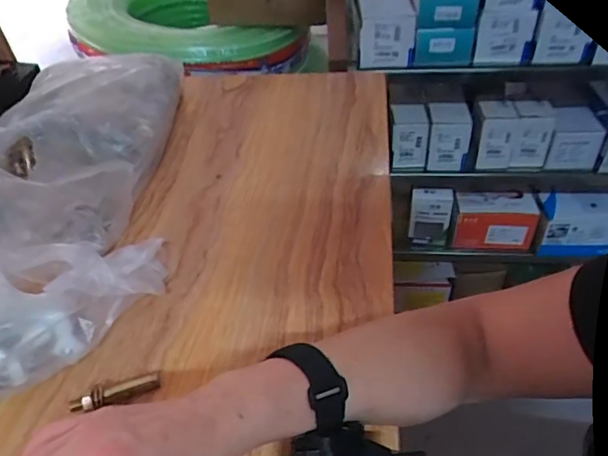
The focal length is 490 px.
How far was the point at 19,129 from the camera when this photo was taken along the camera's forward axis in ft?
1.831

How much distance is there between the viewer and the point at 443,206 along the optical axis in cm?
103.8

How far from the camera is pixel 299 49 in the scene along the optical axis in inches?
41.06

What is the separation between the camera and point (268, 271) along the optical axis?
489mm

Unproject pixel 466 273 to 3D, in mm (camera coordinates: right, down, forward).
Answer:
(396, 112, 1190)

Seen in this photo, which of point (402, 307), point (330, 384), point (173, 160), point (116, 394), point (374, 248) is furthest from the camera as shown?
point (402, 307)

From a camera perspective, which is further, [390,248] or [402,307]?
[402,307]

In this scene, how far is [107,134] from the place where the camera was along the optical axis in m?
0.585

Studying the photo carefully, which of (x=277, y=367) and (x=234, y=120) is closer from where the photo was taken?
(x=277, y=367)

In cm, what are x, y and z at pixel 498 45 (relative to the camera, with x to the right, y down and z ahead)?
(32.4, -30.4, 81.8)

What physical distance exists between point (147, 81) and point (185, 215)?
24.5cm

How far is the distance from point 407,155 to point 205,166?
46.8cm

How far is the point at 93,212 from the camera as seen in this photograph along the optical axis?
50.6cm

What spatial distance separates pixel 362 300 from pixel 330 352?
12.5 centimetres

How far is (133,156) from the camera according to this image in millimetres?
583

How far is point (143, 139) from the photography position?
598 mm

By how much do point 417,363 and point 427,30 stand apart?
63.4 cm

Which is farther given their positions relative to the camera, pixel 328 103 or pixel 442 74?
pixel 442 74

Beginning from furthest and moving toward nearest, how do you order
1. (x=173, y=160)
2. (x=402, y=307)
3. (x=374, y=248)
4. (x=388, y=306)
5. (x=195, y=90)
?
(x=402, y=307) → (x=195, y=90) → (x=173, y=160) → (x=374, y=248) → (x=388, y=306)

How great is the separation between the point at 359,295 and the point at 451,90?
605mm

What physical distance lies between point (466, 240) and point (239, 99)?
23.71 inches

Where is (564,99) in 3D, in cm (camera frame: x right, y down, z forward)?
(51.5, -25.4, 96.9)

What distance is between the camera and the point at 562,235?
102.6 cm
